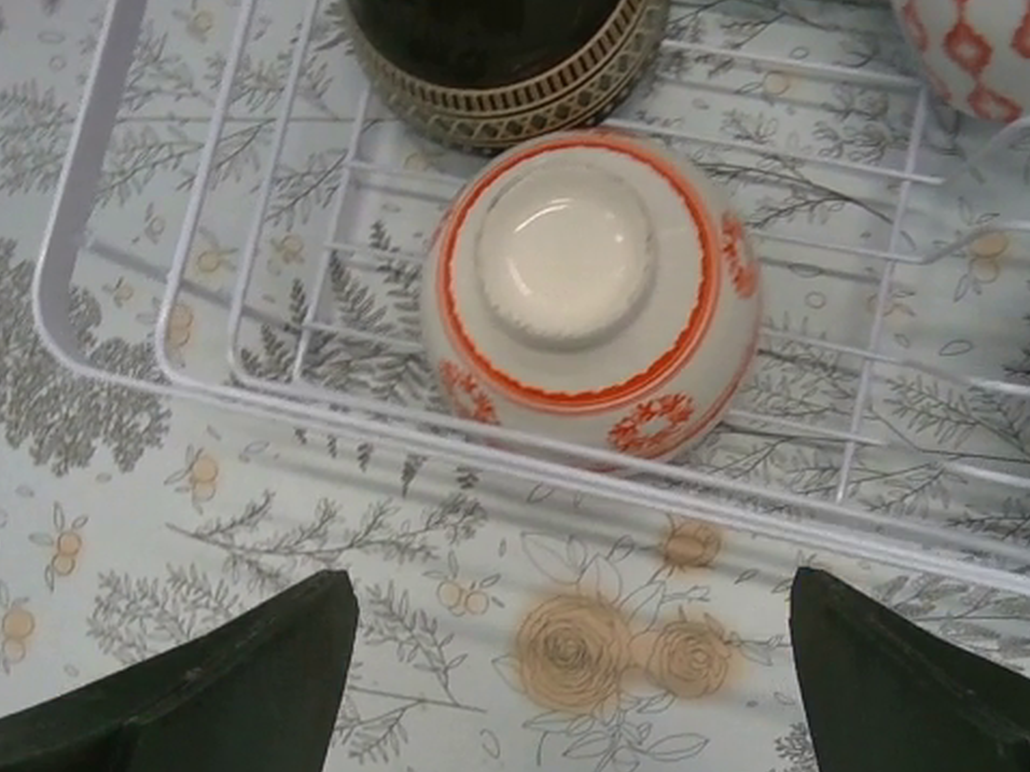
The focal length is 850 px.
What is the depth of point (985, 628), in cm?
28.3
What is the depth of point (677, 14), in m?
0.308
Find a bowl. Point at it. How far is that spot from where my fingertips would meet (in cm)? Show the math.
Where the fingertips would meet: at (570, 591), depth: about 14.9 cm
Bowl: at (589, 290), depth: about 22.2 cm
Ahead = object depth - fingertip depth = 22.2 - 14.9 = 7.3 cm
Right of the fingertips: about 0.4 cm
Down from the fingertips: about -6.9 cm
Total distance = sqrt(ahead^2 + right^2 + down^2) = sqrt(7.3^2 + 0.4^2 + (-6.9)^2) = 10.1 cm
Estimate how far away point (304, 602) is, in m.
0.127
